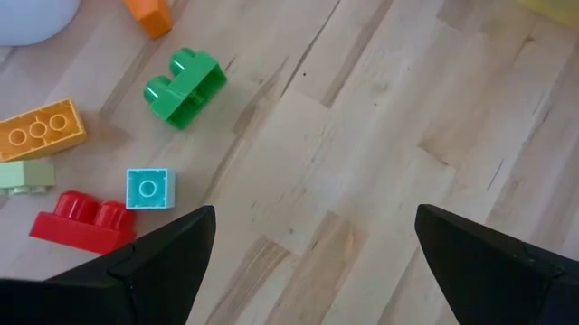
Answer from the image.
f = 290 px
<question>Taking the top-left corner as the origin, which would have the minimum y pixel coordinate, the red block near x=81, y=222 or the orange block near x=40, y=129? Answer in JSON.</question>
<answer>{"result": "the orange block"}</answer>
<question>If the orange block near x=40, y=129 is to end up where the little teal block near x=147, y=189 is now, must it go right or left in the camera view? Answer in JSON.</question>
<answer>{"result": "right"}</answer>
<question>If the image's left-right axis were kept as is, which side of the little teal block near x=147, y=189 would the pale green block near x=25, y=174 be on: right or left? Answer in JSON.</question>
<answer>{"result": "left"}</answer>
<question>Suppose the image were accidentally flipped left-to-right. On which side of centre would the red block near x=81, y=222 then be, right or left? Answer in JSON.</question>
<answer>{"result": "right"}</answer>
